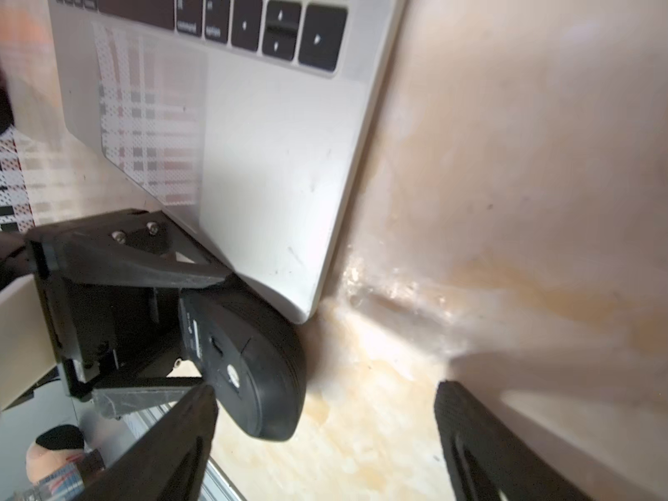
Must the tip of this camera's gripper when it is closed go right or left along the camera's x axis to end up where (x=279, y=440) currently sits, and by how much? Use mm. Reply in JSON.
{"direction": "left", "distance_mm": 20}

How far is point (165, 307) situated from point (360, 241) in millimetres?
149

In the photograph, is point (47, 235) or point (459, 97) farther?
point (47, 235)

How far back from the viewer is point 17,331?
0.422 ft

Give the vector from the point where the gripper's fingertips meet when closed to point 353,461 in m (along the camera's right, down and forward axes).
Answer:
(0.013, 0.045, 0.041)

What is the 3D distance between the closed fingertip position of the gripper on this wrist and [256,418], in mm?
38

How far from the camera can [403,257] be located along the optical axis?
0.098 metres

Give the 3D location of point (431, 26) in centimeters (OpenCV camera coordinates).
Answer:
(2.7, -5.8, 7.8)

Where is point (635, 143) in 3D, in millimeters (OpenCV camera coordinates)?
(64, -21, 62)

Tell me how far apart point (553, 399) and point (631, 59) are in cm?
7.9

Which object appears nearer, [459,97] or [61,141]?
[459,97]

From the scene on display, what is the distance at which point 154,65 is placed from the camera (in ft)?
0.480

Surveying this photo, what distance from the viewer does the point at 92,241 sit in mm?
127

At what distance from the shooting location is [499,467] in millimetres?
73

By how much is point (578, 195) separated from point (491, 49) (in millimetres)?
40

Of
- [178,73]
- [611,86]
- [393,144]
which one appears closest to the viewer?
[611,86]

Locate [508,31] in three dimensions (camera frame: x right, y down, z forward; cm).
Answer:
(4.2, -5.0, 6.9)

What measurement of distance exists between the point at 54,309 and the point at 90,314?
0.016m

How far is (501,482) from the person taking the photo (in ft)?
0.242

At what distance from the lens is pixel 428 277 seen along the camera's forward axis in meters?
0.095

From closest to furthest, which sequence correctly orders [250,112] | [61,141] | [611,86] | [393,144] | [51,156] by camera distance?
[611,86] < [393,144] < [250,112] < [61,141] < [51,156]

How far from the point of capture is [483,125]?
0.252ft

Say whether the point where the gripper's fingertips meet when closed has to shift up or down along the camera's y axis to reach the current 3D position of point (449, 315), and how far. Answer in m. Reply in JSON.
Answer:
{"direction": "up", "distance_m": 0.030}

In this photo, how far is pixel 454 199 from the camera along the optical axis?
0.085 m

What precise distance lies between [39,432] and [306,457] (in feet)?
3.232

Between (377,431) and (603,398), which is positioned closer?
(603,398)

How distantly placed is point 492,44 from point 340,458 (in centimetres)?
16.6
